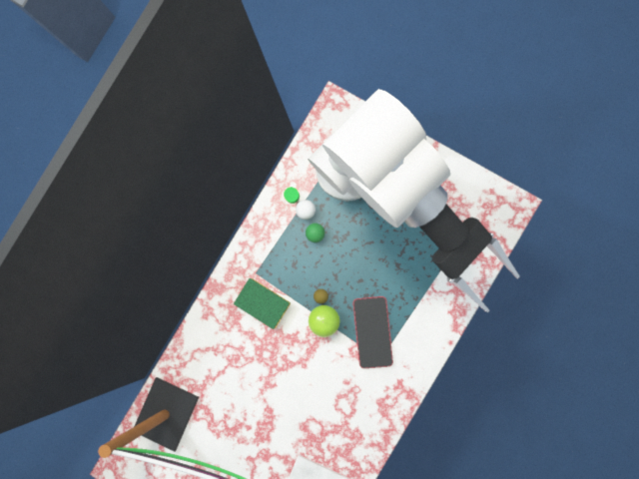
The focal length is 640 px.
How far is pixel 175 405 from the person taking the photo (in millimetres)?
1367

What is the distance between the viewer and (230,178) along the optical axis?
187.8 centimetres

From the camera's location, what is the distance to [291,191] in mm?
1380

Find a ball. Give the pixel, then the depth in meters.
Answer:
(315, 233), 1.352 meters

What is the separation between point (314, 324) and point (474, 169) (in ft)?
1.58

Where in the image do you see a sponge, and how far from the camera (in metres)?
(262, 303), 1.357 metres

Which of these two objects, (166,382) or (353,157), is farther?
(166,382)

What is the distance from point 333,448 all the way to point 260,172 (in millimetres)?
1080

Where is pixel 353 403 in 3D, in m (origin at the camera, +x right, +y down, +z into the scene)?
(0.073, 0.349, 1.358)

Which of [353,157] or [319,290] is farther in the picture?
[319,290]

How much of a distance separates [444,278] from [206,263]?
3.406 ft

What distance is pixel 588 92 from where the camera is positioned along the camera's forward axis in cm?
224.8

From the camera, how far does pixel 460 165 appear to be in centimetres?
138.8

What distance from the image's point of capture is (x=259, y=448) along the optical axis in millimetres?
1363

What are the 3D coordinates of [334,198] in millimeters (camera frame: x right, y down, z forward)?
(33, -90, 1387)

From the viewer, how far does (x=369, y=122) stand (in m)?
0.90

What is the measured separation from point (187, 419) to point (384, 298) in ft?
1.63

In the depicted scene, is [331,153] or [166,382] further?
[166,382]

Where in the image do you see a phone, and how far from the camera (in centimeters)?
[372, 332], 136.0 centimeters

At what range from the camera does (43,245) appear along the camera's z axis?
3.527ft
